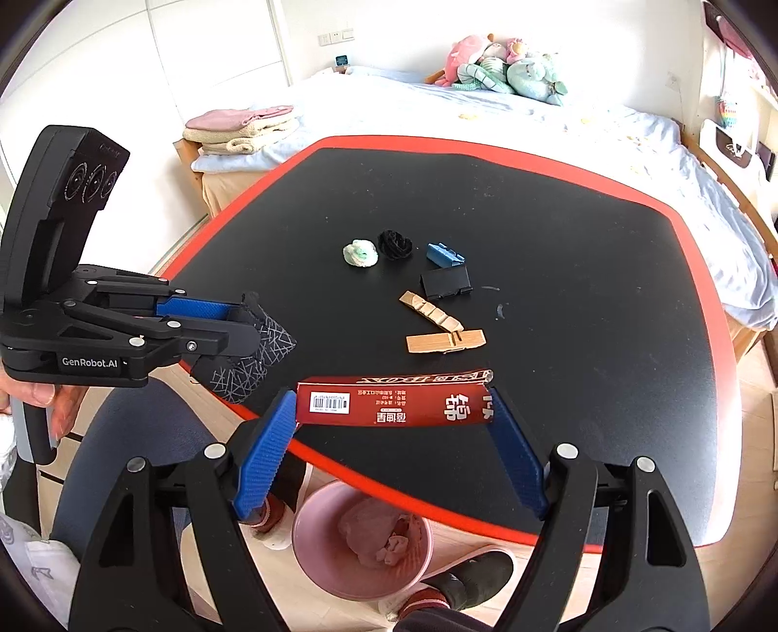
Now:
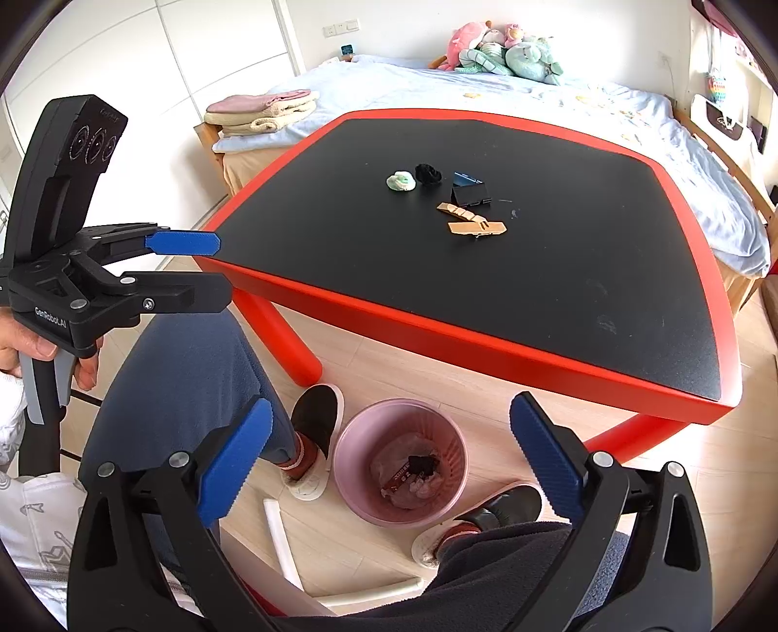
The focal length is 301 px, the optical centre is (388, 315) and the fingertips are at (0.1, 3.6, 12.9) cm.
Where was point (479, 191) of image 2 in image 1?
[456, 276]
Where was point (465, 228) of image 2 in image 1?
[428, 344]
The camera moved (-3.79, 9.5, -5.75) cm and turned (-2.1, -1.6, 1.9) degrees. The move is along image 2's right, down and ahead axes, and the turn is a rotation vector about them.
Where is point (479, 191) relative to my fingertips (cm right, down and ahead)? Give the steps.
In image 1: (456, 276)
Lens distortion: too large to triangulate
Estimated depth ≈ 30.4 cm
Right of the camera ≈ 10.1 cm
Down from the camera ≈ -13.9 cm
Offset = (right, down, depth) - fingertips = (10.1, -13.9, 30.4) - (0.1, 3.6, 12.9) = (10.0, -17.5, 17.5) cm
Is that point where the fingertips would close? no
